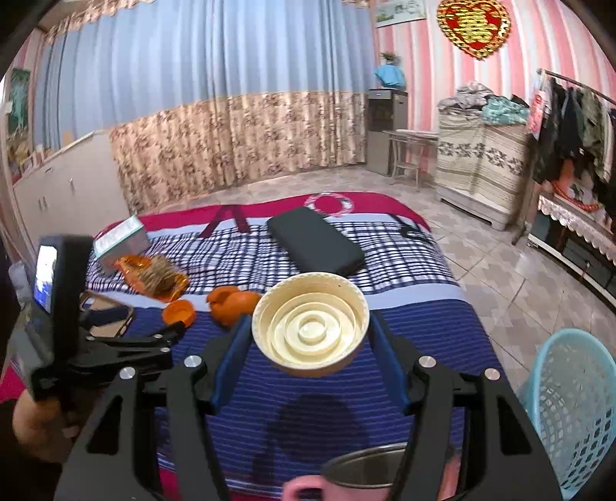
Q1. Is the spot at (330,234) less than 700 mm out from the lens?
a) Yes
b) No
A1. a) Yes

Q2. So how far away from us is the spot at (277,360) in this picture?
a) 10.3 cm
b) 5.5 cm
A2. a) 10.3 cm

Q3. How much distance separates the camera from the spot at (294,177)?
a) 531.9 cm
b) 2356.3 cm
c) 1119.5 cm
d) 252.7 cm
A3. d) 252.7 cm

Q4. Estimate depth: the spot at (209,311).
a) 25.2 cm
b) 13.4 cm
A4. a) 25.2 cm

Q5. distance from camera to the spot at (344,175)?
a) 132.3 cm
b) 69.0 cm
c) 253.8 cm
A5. c) 253.8 cm

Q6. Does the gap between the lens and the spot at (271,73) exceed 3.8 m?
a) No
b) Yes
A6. a) No

